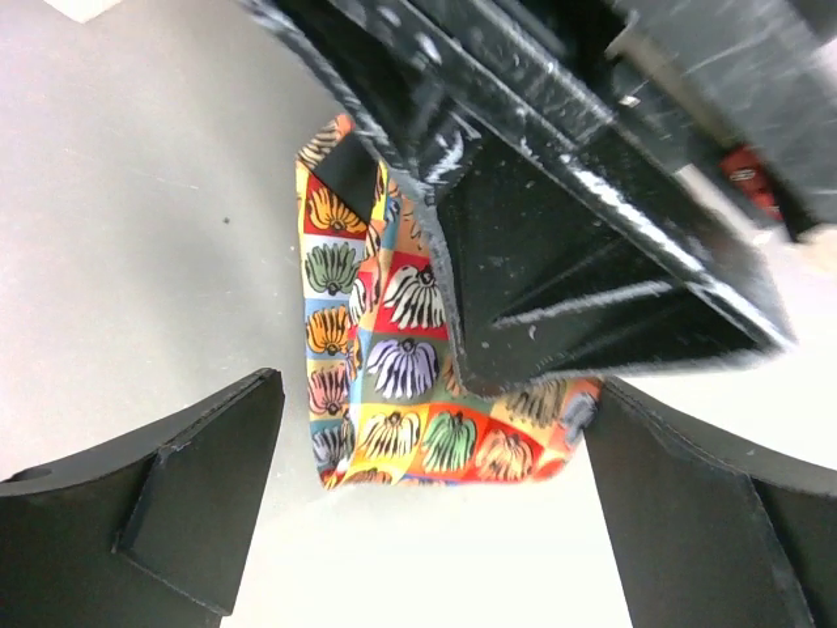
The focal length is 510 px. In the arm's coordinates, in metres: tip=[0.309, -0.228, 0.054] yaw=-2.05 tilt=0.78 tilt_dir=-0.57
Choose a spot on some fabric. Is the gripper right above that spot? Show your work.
Fabric: at (394, 418)
Going straight down, the gripper lands at: (428, 380)
Error right in the picture ≈ -0.010 m
Error up in the picture ≈ -0.009 m
Picture right, in the arm's axes = (cos(yaw), sin(yaw)) = (cos(-2.05), sin(-2.05)) = (-0.461, -0.887)
Picture up, in the arm's axes = (-sin(yaw), cos(yaw)) = (0.887, -0.461)
Move = error right · picture right + error up · picture up = -0.010 · (-0.461, -0.887) + (-0.009) · (0.887, -0.461) = (-0.003, 0.013) m
New position = tip + move = (0.309, -0.228) + (-0.003, 0.013) = (0.306, -0.215) m
Distance to move = √((-0.003)² + 0.013²) = 0.013 m
Lined up (within 0.02 m)? 0.013 < 0.02, so yes
